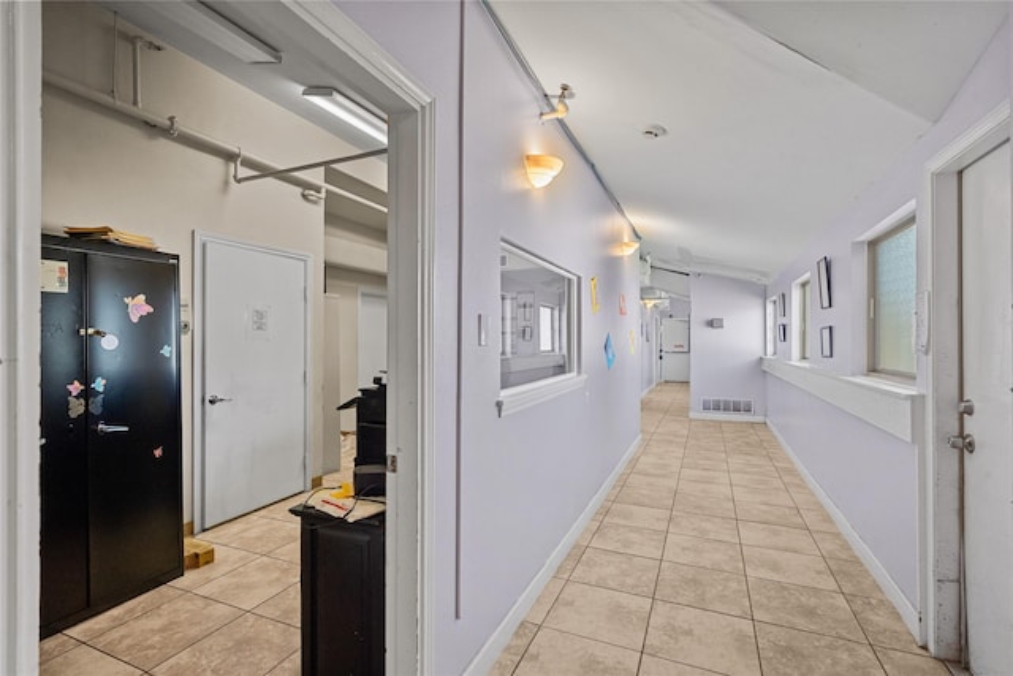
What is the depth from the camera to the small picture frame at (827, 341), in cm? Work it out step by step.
Opposite edges: (826, 325), (826, 358)
Actual span across the line of sight: about 25.1 cm
Span in pixels = 358 - 325 = 33 px
Focal length: about 500 px
Distance from the camera = focal length * actual span / span in pixels = 500 * 25.1 / 33 = 380.3 cm
